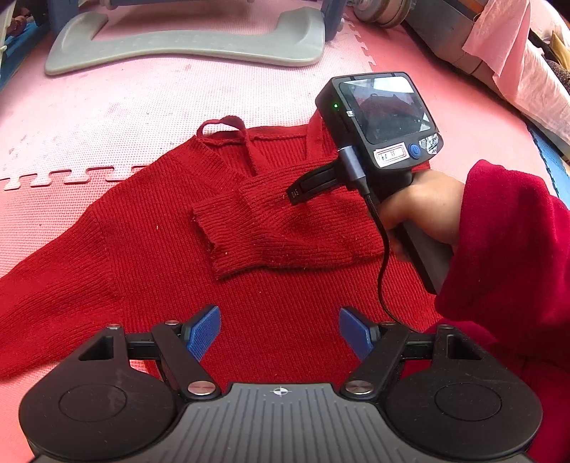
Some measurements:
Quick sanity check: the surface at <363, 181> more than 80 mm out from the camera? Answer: yep
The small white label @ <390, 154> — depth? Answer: about 170 mm
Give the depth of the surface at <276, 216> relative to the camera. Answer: about 321 mm
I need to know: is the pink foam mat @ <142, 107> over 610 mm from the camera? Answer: nope
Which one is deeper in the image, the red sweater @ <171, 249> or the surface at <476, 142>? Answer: the surface at <476, 142>
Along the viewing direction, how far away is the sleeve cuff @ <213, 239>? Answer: about 296 mm
